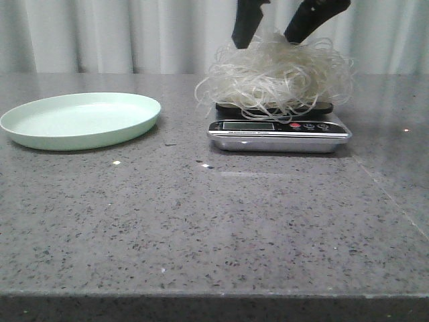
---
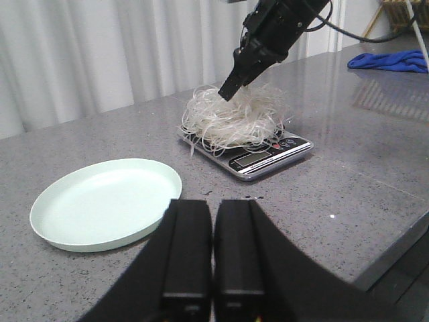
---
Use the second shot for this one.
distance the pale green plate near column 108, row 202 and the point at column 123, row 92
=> approx. 42 cm
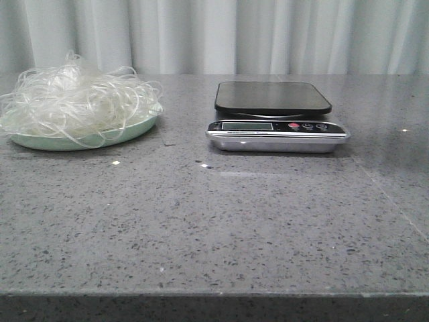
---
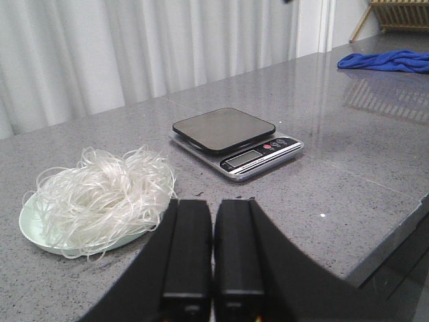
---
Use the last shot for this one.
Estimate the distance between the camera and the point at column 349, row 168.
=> approx. 48 cm
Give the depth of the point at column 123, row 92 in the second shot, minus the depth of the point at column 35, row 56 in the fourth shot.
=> 14 cm
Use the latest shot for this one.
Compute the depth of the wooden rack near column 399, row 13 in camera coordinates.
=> approx. 133 cm
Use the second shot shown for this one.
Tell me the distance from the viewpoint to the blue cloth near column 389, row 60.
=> approx. 93 cm
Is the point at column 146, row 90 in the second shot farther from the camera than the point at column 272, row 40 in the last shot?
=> no
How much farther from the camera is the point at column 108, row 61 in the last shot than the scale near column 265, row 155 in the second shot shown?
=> 28 cm
